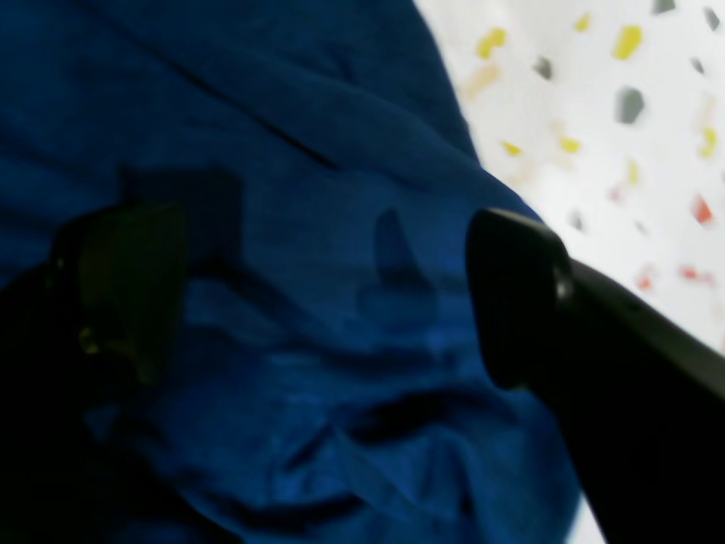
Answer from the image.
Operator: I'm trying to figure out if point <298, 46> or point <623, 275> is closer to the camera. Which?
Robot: point <298, 46>
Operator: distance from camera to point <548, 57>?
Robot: approximately 16.6 cm
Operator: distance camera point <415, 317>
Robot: approximately 14.5 cm
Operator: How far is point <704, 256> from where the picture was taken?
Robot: approximately 20.0 cm
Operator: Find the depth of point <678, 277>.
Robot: approximately 20.1 cm
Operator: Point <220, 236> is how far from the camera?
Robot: approximately 12.8 cm
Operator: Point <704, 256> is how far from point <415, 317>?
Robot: approximately 14.7 cm
